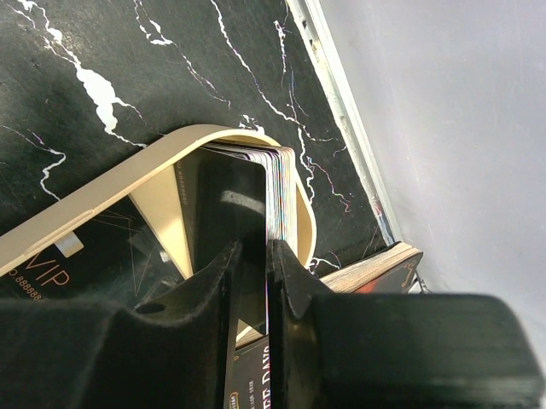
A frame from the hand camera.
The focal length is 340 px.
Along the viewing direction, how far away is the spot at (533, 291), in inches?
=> 10.9 inches.
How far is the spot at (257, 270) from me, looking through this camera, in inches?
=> 5.7 inches.
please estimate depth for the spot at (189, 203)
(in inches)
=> 6.7 inches.
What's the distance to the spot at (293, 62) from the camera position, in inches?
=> 7.7 inches.
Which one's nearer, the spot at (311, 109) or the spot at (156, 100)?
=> The spot at (156, 100).
